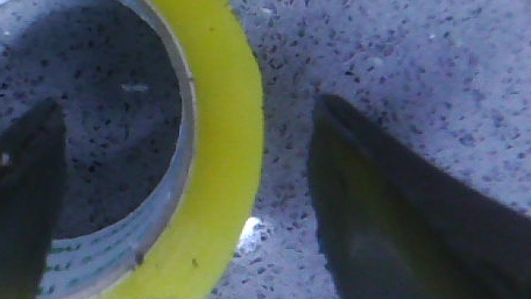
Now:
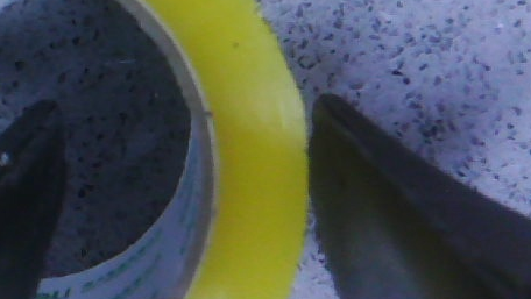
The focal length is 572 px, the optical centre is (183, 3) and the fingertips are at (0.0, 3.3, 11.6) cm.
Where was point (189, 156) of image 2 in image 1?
[179, 138]
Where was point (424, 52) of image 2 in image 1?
[371, 57]
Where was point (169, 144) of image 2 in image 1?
[164, 129]
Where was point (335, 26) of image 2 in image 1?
[299, 35]
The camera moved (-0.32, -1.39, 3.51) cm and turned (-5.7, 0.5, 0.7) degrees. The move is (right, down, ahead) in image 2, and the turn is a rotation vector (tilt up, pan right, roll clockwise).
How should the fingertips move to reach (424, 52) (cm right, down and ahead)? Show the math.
Match in image 1: (371, 57)
Lens distortion: small
Corrected for the turn = (371, 57) rotated by (5.7, -0.5, -0.7) degrees = (365, -2)
Shift in x = 365 - 424 = -59 px
Pixels from centre = 365 - 183 = 182 px
Depth = (focal length * move right - pixels from centre * move ahead) / shift = (572 * (-0.32) - 182 * 3.51) / (-59) = (-183.04 - 638.82) / (-59) = -821.86 / (-59) = 13.9 cm
Right of the camera = (x - centre x) * depth / focal length = (424 - 183) * 13.9 / 572 = 5.9 cm
Down from the camera = (y - centre y) * depth / focal length = (52 - 3) * 13.9 / 572 = 1.2 cm
From the fingertips = (right, down, depth) - fingertips = (5.9, 1.2, 13.9) - (0.0, 3.3, 11.6) = (5.9, -2.1, 2.3) cm
Would closing now pinch that exact spot? no
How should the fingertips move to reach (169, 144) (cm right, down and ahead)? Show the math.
Match in image 1: (164, 129)
Lens distortion: small
Corrected for the turn = (164, 129) rotated by (5.7, -0.5, -0.7) degrees = (161, 71)
Shift in y = 71 - 144 = -73 px
Pixels from centre = 71 - 3 = 68 px
Depth = (focal length * move down - pixels from centre * move ahead) / shift = (572 * (-1.39) - 68 * 3.51) / (-73) = (-795.08 - 238.68) / (-73) = -1033.76 / (-73) = 14.2 cm
Right of the camera = (x - centre x) * depth / focal length = (169 - 183) * 14.2 / 572 = -0.3 cm
Down from the camera = (y - centre y) * depth / focal length = (144 - 3) * 14.2 / 572 = 3.5 cm
From the fingertips = (right, down, depth) - fingertips = (-0.3, 3.5, 14.2) - (0.0, 3.3, 11.6) = (-0.3, 0.2, 2.6) cm
Would closing now pinch that exact spot? no
